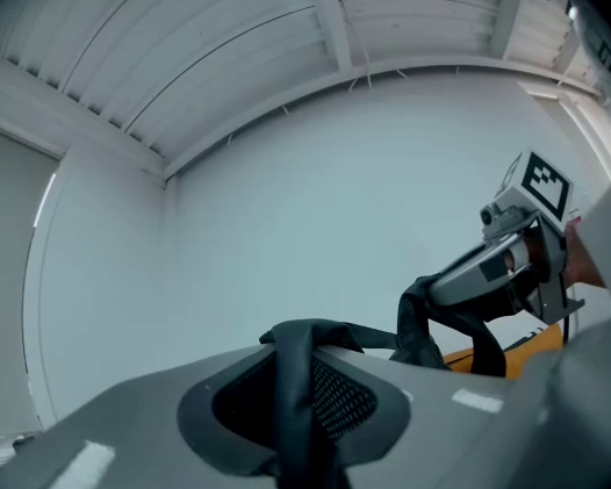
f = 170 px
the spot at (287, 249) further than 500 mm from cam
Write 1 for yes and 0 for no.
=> 1
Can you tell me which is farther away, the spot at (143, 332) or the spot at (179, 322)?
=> spot at (179, 322)
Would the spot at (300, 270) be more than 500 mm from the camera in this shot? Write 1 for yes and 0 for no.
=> 1
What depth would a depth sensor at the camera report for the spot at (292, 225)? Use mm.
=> 1119
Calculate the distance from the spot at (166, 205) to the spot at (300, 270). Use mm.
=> 1615
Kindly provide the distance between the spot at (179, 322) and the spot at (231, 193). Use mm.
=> 1157
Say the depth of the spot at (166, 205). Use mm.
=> 1529
